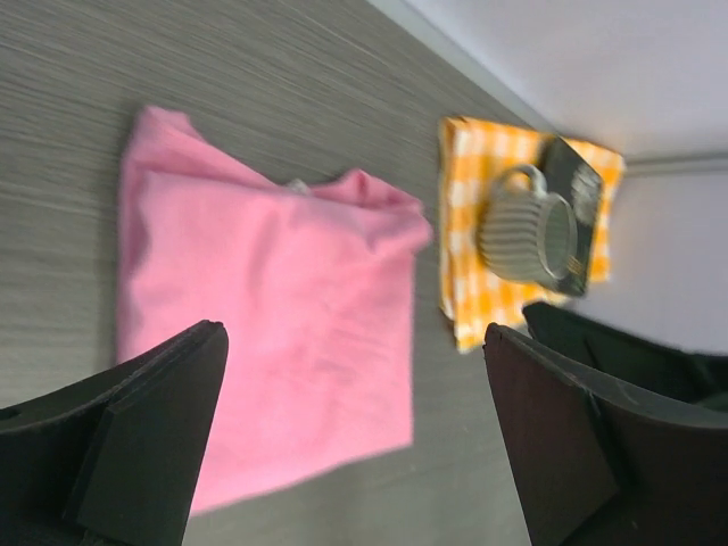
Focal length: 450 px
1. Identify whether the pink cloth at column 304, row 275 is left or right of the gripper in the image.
left
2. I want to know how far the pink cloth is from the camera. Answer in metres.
0.306
